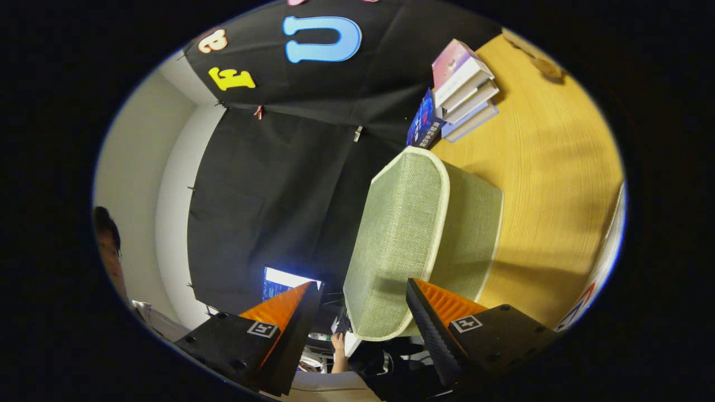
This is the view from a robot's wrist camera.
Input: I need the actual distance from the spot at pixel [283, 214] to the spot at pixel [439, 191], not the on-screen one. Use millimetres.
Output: Approximately 978 mm.
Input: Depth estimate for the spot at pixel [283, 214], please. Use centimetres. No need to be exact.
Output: About 100 cm from the camera.
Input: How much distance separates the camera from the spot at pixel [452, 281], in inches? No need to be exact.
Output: Around 8 in.
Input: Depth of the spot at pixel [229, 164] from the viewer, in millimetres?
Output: Approximately 999 mm.
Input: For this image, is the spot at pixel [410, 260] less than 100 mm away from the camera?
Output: nope
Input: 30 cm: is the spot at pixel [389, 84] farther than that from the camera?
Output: yep
